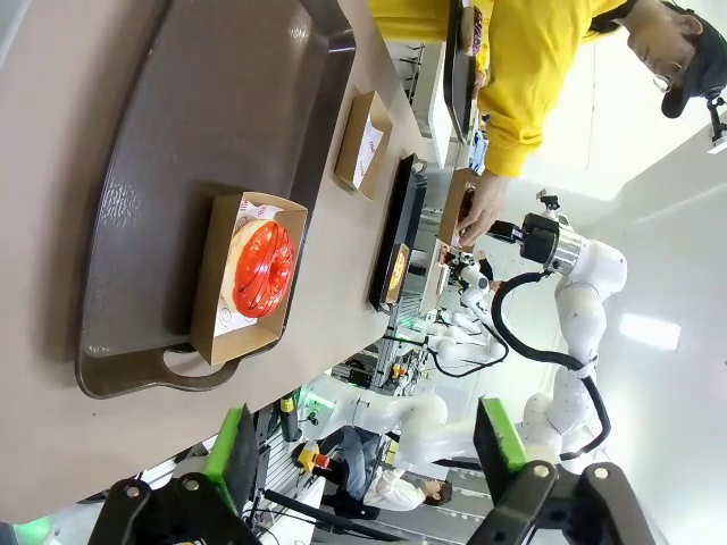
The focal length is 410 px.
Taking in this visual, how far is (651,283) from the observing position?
2922mm

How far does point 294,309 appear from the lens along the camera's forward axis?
545mm

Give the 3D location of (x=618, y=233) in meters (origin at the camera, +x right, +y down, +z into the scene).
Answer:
(2.734, -0.481, 3.802)

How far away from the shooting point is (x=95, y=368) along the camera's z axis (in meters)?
0.228

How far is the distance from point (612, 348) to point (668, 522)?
189.2cm

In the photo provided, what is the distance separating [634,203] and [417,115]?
11.257 ft

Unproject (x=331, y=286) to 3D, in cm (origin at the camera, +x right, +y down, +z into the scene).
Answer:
(-5.2, 1.4, 66.6)

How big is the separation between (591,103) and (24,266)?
5.273m

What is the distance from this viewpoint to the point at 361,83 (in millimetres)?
575

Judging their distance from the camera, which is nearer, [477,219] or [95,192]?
[95,192]

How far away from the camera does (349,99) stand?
1.780ft

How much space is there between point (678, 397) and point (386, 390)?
82.17 inches

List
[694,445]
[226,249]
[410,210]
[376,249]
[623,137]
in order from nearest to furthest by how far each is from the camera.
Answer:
[226,249], [376,249], [410,210], [694,445], [623,137]

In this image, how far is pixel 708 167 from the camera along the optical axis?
2238 millimetres

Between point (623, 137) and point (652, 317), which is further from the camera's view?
point (623, 137)

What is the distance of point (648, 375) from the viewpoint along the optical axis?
2.618 meters

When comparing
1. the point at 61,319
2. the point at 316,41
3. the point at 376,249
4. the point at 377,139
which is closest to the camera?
the point at 61,319

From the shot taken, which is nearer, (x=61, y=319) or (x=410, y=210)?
(x=61, y=319)

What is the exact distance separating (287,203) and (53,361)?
25.4cm

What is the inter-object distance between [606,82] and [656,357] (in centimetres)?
329.5

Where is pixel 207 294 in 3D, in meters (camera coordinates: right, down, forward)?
(-0.123, 0.013, 0.310)

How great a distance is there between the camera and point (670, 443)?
80.51 inches

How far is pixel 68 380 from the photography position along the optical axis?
211 mm
